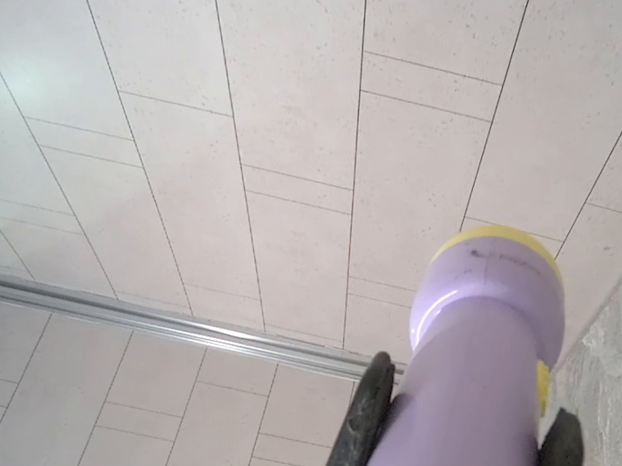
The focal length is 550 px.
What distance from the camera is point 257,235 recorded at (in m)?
0.736

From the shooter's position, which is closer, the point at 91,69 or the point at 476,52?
the point at 476,52

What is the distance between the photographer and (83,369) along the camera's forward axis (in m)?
0.908

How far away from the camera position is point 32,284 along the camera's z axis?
0.966m

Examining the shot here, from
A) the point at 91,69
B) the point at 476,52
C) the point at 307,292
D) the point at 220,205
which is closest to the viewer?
the point at 476,52

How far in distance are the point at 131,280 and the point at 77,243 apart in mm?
81

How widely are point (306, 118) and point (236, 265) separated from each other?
10.42 inches

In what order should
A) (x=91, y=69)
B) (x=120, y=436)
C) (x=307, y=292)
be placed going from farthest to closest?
(x=120, y=436) > (x=307, y=292) > (x=91, y=69)

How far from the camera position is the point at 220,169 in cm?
67.7

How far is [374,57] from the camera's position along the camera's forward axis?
52.5 cm

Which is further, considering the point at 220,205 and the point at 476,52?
the point at 220,205

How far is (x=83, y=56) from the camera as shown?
628 mm

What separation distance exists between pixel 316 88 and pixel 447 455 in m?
0.486

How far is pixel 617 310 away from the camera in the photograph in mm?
579

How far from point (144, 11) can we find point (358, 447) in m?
0.518

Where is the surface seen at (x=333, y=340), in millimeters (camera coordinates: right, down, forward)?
(37, 159, 854)

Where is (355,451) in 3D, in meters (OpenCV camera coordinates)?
(0.010, 0.049, 0.125)

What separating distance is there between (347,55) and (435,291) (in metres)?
0.394

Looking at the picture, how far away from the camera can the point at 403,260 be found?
27.26 inches

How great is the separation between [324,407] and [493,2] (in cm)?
59.5

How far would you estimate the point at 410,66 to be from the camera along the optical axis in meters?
0.520

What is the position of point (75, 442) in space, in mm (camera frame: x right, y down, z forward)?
(-333, 289, 843)
